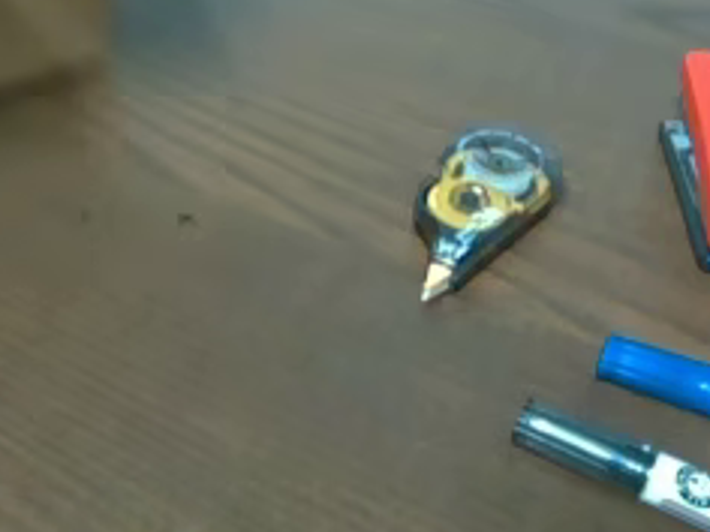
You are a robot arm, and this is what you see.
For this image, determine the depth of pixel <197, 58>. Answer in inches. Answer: Around 17.7 inches
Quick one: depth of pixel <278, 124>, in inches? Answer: Around 16.3 inches
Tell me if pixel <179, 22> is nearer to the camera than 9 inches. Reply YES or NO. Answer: NO
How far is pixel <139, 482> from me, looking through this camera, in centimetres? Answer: Around 27.5 centimetres
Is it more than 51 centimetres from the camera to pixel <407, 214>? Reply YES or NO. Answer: NO
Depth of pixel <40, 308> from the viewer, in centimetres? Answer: Around 32.0 centimetres
